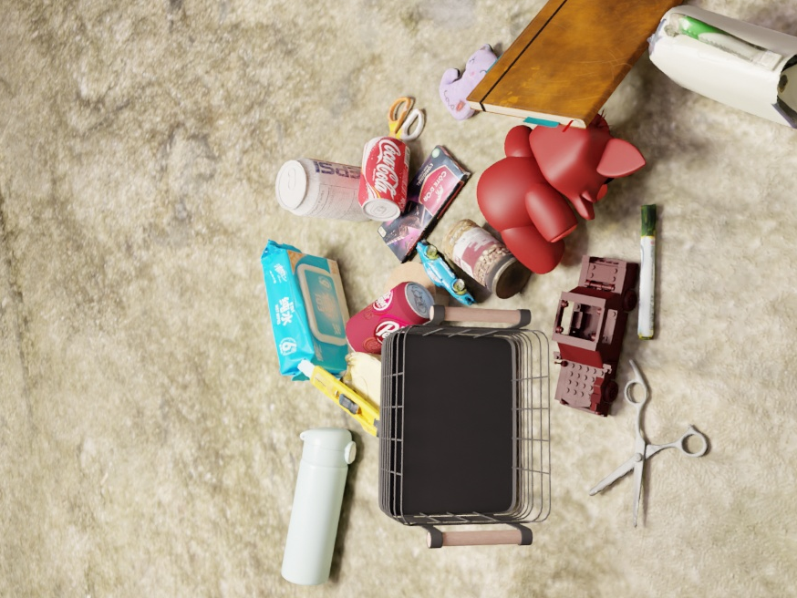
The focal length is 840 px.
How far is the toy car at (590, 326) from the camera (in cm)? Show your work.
Edges: (606, 258), (575, 408)
Physical size parallel to the image plane ≈ 16.6 cm
Size in the image = √((606 − 575)² + (408 − 258)²) = 153 px
Depth = focal length × physical size / size in the image = 840 × 16.6 / 153 = 91.1 cm
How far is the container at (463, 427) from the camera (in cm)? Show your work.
Edges: (463, 308), (463, 545)
Physical size parallel to the image plane ≈ 25.7 cm
Size in the image = 545 − 308 = 237 px
Depth = focal length × physical size / size in the image = 840 × 25.7 / 237 = 91.1 cm
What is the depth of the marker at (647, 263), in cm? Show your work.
Edges: (648, 204), (646, 339)
Physical size parallel to the image plane ≈ 14.5 cm
Size in the image = √((648 − 646)² + (339 − 204)²) = 135 px
Depth = focal length × physical size / size in the image = 840 × 14.5 / 135 = 90.2 cm
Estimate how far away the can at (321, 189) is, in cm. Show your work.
Edges: (275, 183), (358, 191)
Physical size parallel to the image plane ≈ 11.5 cm
Size in the image = √((358 − 275)² + (191 − 183)²) = 83 px
Depth = focal length × physical size / size in the image = 840 × 11.5 / 83 = 116.4 cm
